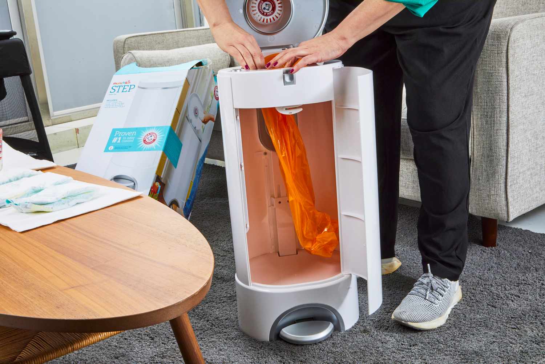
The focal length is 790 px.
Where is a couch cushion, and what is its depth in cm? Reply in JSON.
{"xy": [178, 56], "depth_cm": 274.2}
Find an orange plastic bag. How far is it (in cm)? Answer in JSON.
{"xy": [301, 186], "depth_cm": 181.0}
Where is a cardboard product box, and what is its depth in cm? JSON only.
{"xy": [155, 131], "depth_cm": 229.2}
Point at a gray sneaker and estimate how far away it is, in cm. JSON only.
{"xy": [428, 302], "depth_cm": 180.1}
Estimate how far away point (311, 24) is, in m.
1.778
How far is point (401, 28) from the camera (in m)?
1.734
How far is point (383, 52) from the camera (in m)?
1.869
